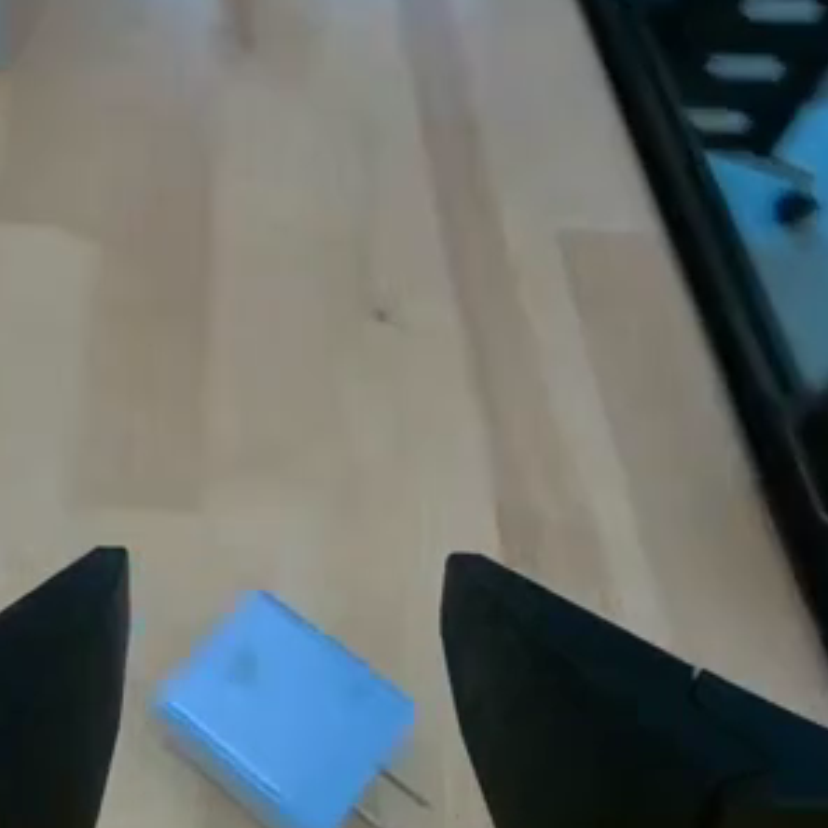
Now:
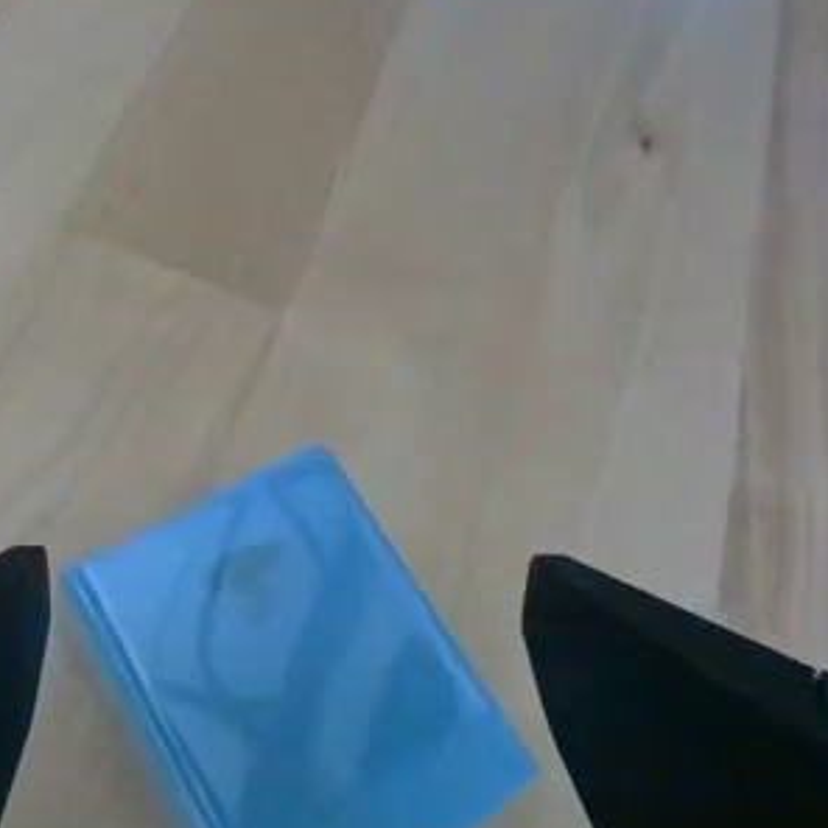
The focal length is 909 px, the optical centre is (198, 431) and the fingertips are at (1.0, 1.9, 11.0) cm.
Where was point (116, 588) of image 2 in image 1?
[180, 699]
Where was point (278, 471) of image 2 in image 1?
[237, 613]
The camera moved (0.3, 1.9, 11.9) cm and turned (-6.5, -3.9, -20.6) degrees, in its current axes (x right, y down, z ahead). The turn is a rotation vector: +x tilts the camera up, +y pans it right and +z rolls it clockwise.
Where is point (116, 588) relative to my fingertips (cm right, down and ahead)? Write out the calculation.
In image 1: (180, 699)
Lens distortion: small
Corrected for the turn = (180, 699) rotated by (6.5, 3.9, 20.6) degrees = (168, 580)
Disparity in x = 168 − 116 = 52 px
Pixels from centre = 168 − 198 = -30 px
Depth = (focal length × move right − pixels from centre × move ahead) ÷ disparity = (909 × 0.3 − (-30) × 11.9) ÷ 52 = (272.7 − (-357)) ÷ 52 = 629.7 ÷ 52 = 12.1 cm
Right of the camera = (x − centre x) × depth ÷ focal length = (116 − 198) × 12.1 ÷ 909 = -1.1 cm
Down from the camera = (y − centre y) × depth ÷ focal length = (588 − 431) × 12.1 ÷ 909 = 2.1 cm
From the fingertips = (right, down, depth) − fingertips = (-1.1, 2.1, 12.1) − (1.0, 1.9, 11.0) = (-2.1, 0.2, 1.1) cm
Would the fingertips close on that exact spot? maybe
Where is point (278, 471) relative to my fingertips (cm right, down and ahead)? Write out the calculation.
In image 1: (237, 613)
Lens distortion: small
Corrected for the turn = (237, 613) rotated by (6.5, 3.9, 20.6) degrees = (249, 523)
Disparity in y = 523 − 471 = 52 px
Pixels from centre = 523 − 431 = 92 px
Depth = (focal length × move down − pixels from centre × move ahead) ÷ disparity = (909 × 1.9 − 92 × 11.9) ÷ 52 = (1727.1 − 1094.8) ÷ 52 = 632.3 ÷ 52 = 12.2 cm
Right of the camera = (x − centre x) × depth ÷ focal length = (278 − 198) × 12.2 ÷ 909 = 1.1 cm
Down from the camera = (y − centre y) × depth ÷ focal length = (471 − 431) × 12.2 ÷ 909 = 0.5 cm
From the fingertips = (right, down, depth) − fingertips = (1.1, 0.5, 12.2) − (1.0, 1.9, 11.0) = (0.1, -1.4, 1.2) cm
Would the fingertips close on that exact spot? no
